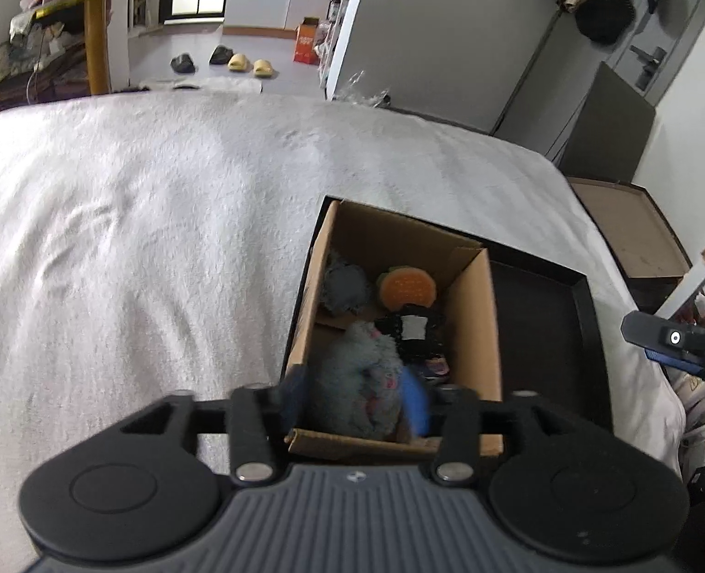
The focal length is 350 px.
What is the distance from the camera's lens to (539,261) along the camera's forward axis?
40.8 cm

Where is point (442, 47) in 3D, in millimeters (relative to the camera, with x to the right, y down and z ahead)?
(384, -1034, 1178)

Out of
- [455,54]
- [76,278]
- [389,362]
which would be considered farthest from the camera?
[455,54]

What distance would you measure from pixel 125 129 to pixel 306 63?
1.624 metres

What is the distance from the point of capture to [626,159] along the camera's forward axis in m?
0.746

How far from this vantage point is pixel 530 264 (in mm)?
413

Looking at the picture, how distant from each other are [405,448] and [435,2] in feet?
4.999

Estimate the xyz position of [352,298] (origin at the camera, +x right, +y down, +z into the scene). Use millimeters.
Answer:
(0, 11, 305)

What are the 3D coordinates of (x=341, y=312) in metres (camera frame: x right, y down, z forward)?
(-0.010, 0.023, 0.304)

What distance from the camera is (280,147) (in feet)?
1.551

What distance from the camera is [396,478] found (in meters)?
0.057

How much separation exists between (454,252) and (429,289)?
42mm

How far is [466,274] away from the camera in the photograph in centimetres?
30.9

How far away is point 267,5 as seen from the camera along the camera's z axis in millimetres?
1710

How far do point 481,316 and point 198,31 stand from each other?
111.05 inches

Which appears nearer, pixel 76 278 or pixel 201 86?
pixel 76 278

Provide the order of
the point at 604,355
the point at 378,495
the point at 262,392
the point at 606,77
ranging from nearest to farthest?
the point at 378,495 < the point at 262,392 < the point at 604,355 < the point at 606,77

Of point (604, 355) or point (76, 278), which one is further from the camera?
point (604, 355)

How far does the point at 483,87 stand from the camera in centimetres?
135.1

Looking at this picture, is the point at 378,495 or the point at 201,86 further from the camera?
the point at 201,86

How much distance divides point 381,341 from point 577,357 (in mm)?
303

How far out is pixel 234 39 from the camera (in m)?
1.793

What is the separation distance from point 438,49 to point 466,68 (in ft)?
0.549
